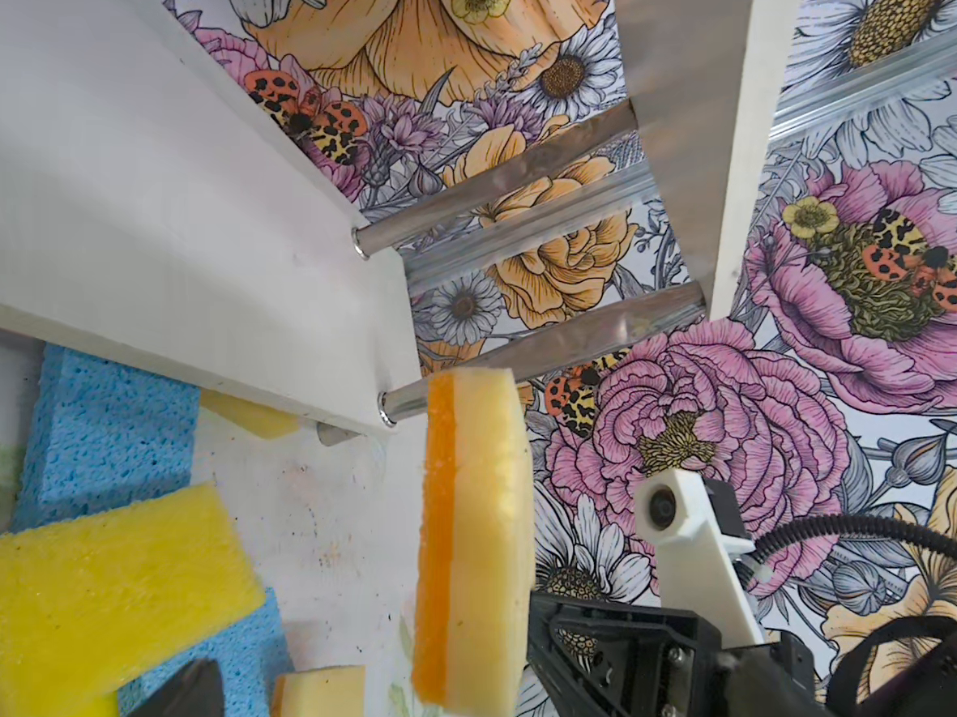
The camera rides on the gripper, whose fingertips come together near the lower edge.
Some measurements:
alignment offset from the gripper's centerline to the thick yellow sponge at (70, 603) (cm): left: 16.3 / down: 8.2
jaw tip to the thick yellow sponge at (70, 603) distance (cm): 20.5
